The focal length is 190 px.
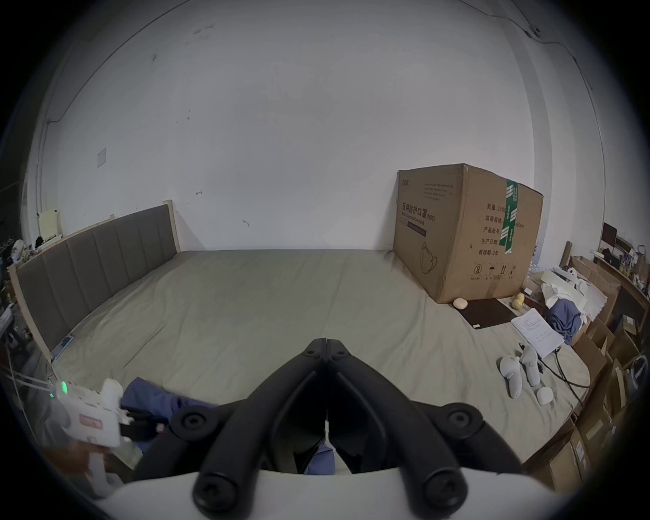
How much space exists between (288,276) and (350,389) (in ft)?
2.52

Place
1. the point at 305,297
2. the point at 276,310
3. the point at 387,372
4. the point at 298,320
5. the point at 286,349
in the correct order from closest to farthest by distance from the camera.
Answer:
the point at 387,372
the point at 286,349
the point at 298,320
the point at 276,310
the point at 305,297

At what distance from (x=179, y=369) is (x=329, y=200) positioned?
3.439 ft

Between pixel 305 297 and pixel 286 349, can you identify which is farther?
pixel 305 297

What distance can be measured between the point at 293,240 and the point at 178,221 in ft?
2.87

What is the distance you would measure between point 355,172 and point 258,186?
22.70 inches

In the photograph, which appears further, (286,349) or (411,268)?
(411,268)

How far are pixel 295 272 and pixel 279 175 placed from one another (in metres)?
0.58

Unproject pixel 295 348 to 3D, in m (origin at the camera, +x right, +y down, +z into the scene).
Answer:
(-0.073, 0.220, 0.449)

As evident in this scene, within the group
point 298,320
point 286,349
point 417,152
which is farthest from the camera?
point 417,152

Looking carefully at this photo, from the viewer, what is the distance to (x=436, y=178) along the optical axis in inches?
24.42

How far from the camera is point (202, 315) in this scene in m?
0.54

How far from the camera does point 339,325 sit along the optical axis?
0.53 m

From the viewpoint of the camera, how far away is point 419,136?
3.010 feet

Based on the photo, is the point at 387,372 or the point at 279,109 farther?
the point at 279,109

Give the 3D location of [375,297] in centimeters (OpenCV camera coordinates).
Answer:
(18.4, 13.4, 66.7)

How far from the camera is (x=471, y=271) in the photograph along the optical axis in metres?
0.57

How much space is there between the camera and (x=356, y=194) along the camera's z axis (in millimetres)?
1074

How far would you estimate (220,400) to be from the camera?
0.29m

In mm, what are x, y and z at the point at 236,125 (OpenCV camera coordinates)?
(-536, -817, 899)

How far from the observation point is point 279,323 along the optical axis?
1.764 ft

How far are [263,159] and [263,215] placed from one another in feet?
1.11

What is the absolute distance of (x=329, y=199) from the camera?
108.5cm
